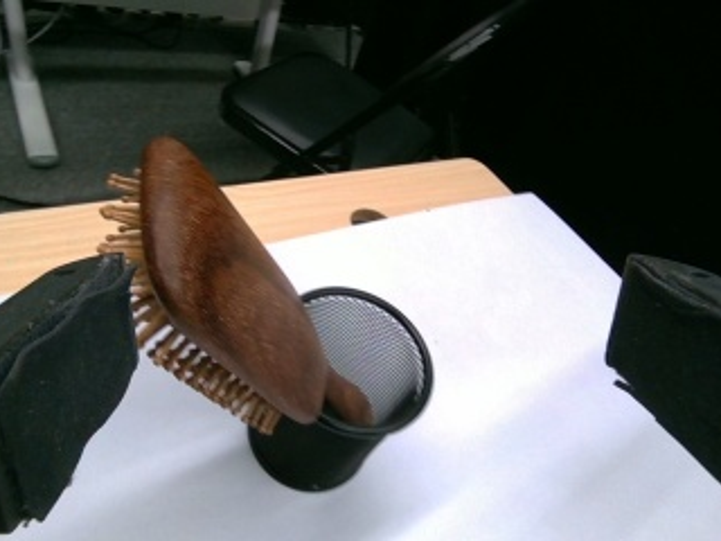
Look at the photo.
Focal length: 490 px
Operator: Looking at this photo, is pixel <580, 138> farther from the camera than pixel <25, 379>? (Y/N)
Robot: Y.
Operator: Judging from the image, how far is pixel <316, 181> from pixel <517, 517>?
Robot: 37.3 centimeters.
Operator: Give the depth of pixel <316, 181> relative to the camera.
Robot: 54.5 centimeters.
